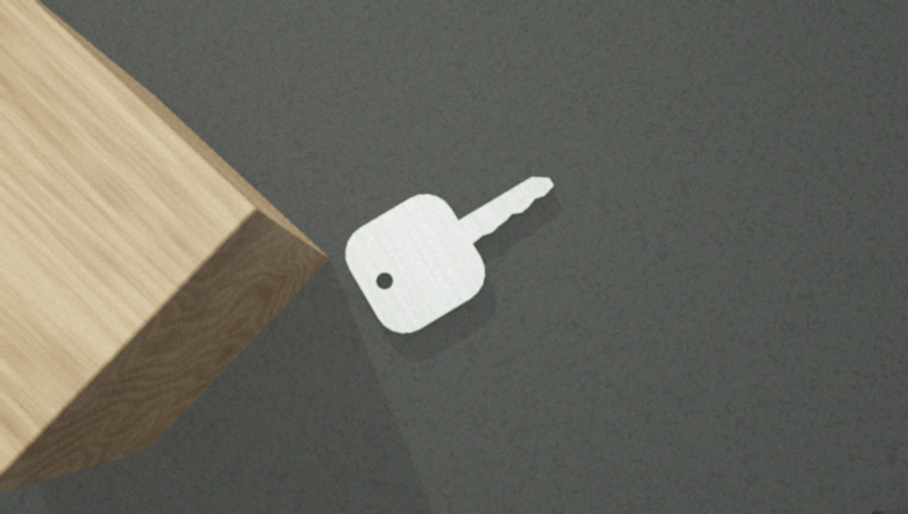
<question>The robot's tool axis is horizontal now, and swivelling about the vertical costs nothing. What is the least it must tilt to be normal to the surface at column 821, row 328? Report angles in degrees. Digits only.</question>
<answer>90</answer>
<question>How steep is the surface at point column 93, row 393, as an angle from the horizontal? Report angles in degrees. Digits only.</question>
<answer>90</answer>
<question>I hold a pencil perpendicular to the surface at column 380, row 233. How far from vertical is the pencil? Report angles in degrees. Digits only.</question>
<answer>0</answer>
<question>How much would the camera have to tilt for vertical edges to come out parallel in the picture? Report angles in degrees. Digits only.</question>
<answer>82</answer>
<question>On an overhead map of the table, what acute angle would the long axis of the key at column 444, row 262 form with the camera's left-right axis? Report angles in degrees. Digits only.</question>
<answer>31</answer>
